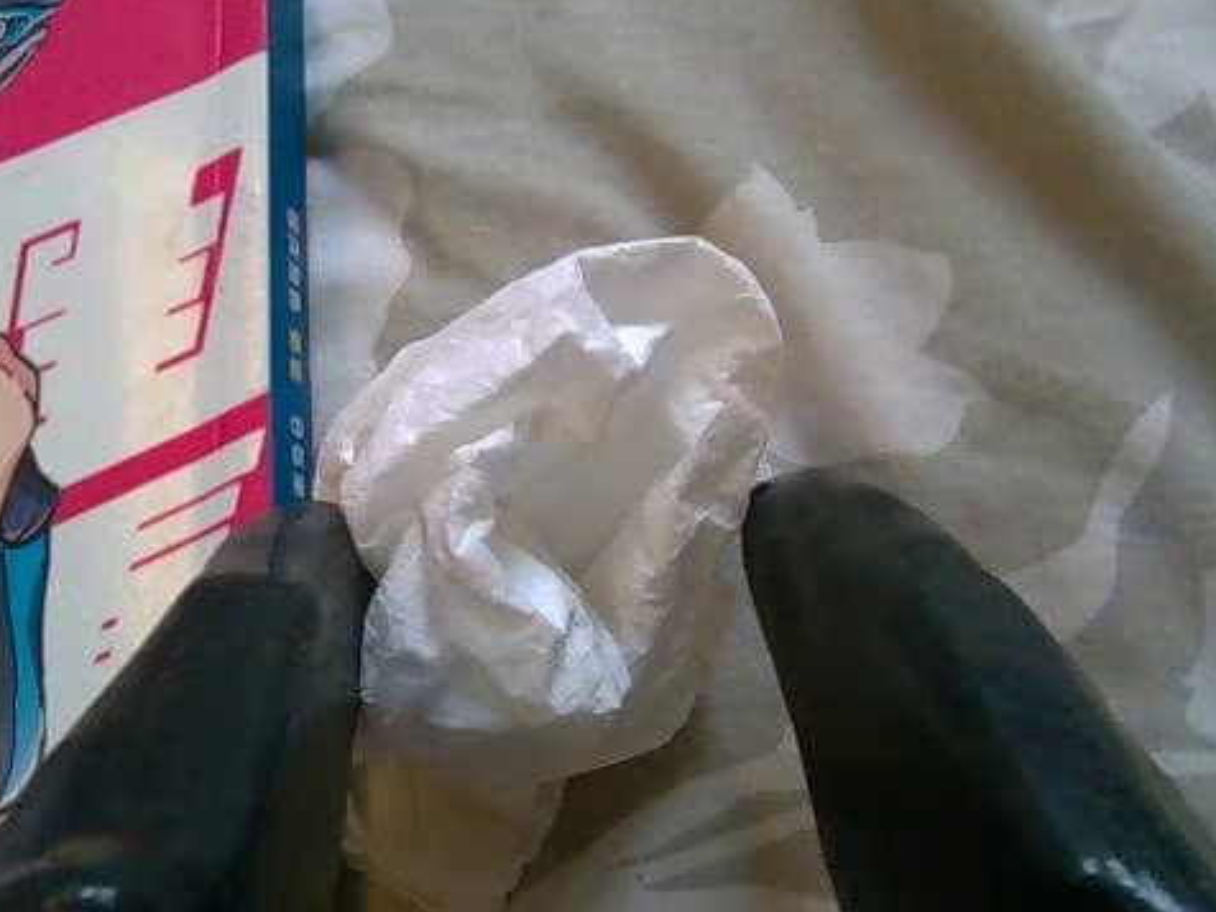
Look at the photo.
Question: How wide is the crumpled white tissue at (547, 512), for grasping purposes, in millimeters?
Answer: About 42 millimeters.

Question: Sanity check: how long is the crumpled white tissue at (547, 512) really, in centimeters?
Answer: around 7.4 centimeters

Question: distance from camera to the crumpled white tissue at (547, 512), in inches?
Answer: It's 4.0 inches away.

